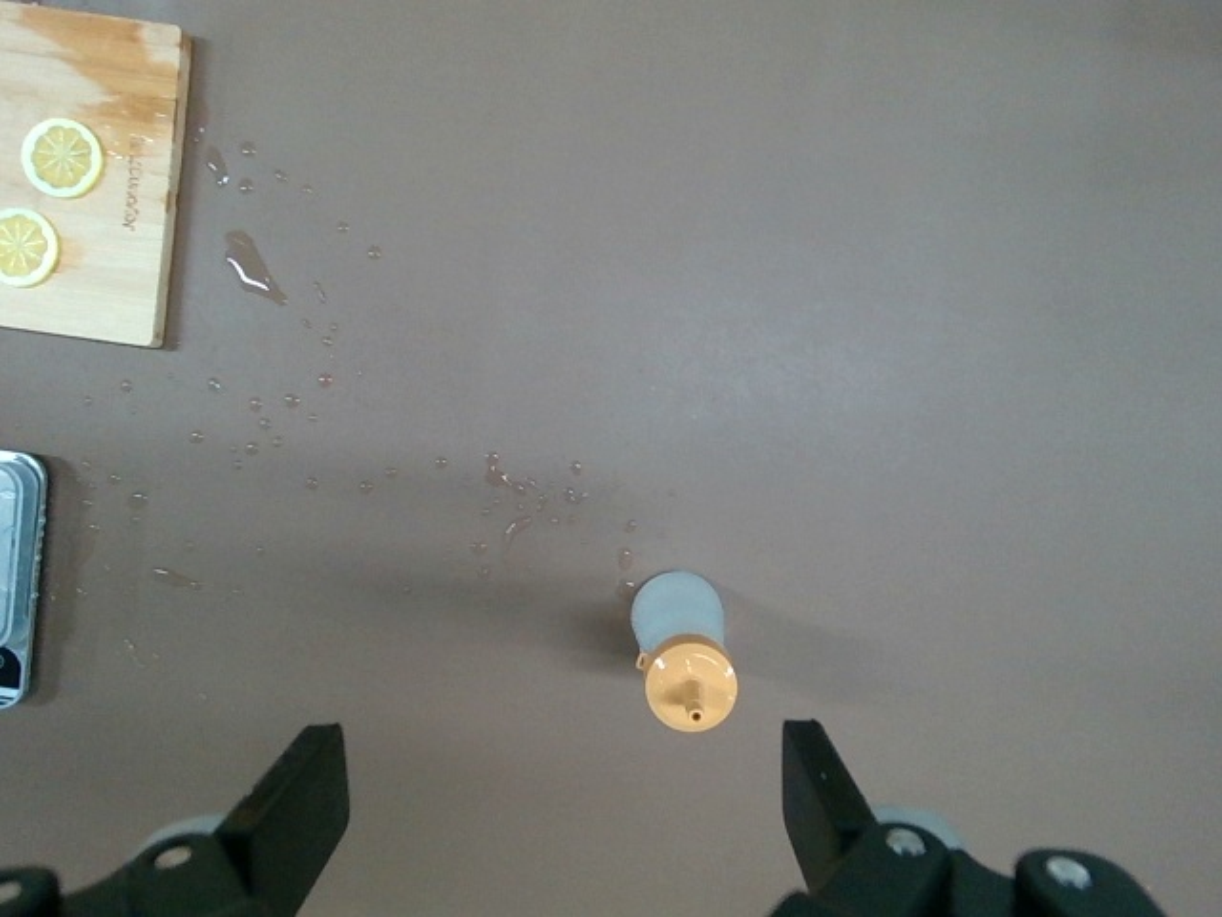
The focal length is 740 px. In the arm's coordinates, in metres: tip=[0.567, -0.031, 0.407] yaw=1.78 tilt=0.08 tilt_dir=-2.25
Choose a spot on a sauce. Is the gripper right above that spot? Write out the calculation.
Sauce: at (684, 650)
Spot straight below the gripper: (623, 508)
Gap right in the picture ≈ 0.039 m
Gap up in the picture ≈ -0.065 m
Picture right, in the arm's axes = (cos(yaw), sin(yaw)) = (cos(1.78), sin(1.78)) = (-0.208, 0.978)
Picture up, in the arm's axes = (-sin(yaw), cos(yaw)) = (-0.978, -0.208)
Move = gap right × picture right + gap up × picture up = 0.039 × (-0.208, 0.978) + (-0.065) × (-0.978, -0.208) = (0.055, 0.052) m
Target = tip + move = (0.567, -0.031) + (0.055, 0.052) = (0.622, 0.021) m
Distance to move = √(0.055² + 0.052²) = 0.076 m
Lined up (within 0.02 m)? 0.076 ≥ 0.02, so no
